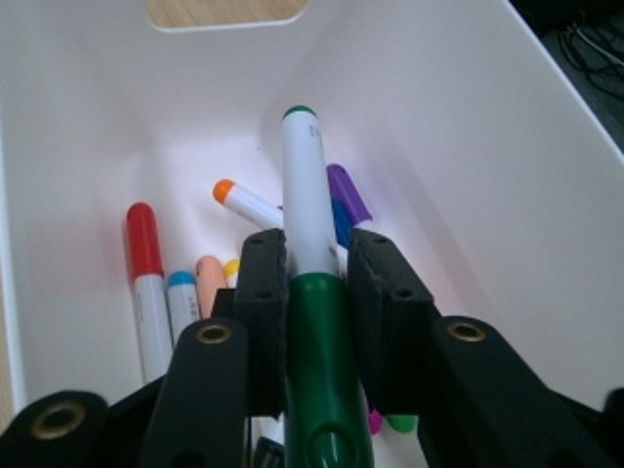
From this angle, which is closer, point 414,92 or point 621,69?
point 414,92

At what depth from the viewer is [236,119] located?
0.276 metres

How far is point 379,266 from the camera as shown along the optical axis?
0.268 ft

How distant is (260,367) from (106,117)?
0.198 m

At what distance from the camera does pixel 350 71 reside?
0.827 feet

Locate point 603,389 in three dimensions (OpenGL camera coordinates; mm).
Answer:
(112, -60, -171)

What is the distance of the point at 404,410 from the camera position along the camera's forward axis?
78 millimetres

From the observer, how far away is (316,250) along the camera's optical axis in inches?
4.02

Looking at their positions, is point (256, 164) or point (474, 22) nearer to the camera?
point (474, 22)

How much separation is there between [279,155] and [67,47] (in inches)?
5.62

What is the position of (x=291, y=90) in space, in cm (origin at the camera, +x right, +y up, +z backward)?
(-1.3, 9.1, -27.0)

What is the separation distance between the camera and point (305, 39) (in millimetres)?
241

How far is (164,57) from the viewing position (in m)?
0.216

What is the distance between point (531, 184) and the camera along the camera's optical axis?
180mm

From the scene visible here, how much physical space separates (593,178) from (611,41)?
1.899 m

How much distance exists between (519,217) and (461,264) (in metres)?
0.047

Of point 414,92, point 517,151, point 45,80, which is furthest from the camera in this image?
point 414,92
